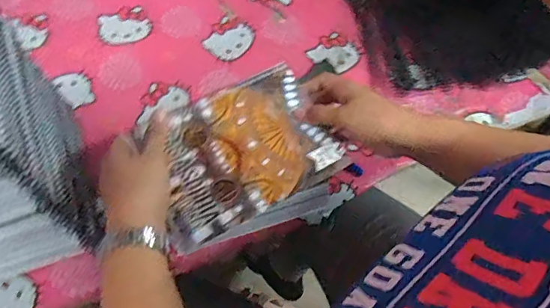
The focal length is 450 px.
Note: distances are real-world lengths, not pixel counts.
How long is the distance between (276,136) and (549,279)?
318 mm

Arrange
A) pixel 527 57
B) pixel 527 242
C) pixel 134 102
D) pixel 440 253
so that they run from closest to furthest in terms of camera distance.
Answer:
pixel 527 242, pixel 440 253, pixel 134 102, pixel 527 57

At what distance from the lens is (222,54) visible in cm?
70.1

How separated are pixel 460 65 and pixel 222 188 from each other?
0.50 metres

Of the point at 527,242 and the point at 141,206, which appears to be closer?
the point at 527,242

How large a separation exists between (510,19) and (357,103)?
0.43 metres

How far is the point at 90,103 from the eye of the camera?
25.11 inches

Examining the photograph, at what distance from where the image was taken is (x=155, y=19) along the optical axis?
721 millimetres

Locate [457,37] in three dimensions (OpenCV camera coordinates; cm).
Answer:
(30.7, -19.7, 76.1)

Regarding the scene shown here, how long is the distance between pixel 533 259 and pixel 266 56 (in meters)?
0.52

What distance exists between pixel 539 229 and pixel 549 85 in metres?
0.54

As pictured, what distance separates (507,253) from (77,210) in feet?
1.31

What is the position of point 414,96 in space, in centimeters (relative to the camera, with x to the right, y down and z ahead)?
(21.0, -8.6, 68.0)

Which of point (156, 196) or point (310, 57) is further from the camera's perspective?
point (310, 57)

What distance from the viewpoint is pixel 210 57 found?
2.242 feet

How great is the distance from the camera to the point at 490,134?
43.3 cm

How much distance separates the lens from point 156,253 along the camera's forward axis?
1.228ft

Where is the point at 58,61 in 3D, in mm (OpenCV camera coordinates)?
(-321, -137, 670)

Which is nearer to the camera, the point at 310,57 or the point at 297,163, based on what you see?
the point at 297,163

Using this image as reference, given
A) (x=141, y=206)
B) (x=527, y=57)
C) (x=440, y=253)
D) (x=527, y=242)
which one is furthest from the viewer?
(x=527, y=57)

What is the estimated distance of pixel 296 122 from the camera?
0.51m

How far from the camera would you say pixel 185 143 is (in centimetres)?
49.1

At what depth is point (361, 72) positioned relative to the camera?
27.42 inches
